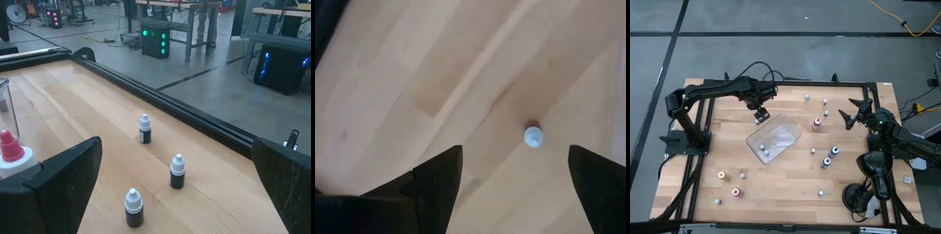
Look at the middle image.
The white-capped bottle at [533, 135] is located 102 mm from the end effector's fingertips.
